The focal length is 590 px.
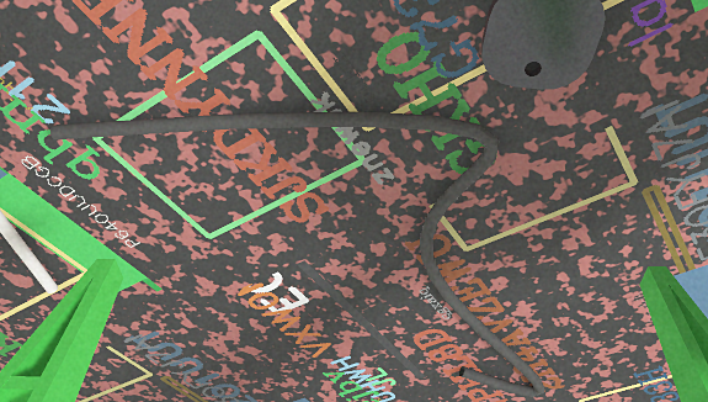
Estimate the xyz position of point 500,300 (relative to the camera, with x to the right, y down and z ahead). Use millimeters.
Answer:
(51, 34, 200)

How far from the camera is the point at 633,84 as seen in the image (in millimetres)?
142

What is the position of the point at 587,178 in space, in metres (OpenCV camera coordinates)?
(0.066, -0.006, 0.162)

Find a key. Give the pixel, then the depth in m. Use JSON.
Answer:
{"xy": [547, 14], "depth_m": 0.129}

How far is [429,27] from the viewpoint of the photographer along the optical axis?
137mm

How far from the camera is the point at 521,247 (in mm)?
182

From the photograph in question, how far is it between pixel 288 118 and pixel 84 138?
0.194 ft

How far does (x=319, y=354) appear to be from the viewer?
9.02 inches

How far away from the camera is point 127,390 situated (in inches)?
10.07

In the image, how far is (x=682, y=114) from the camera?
146 millimetres

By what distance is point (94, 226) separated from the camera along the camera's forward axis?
190 millimetres

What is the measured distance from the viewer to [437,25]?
0.446 ft
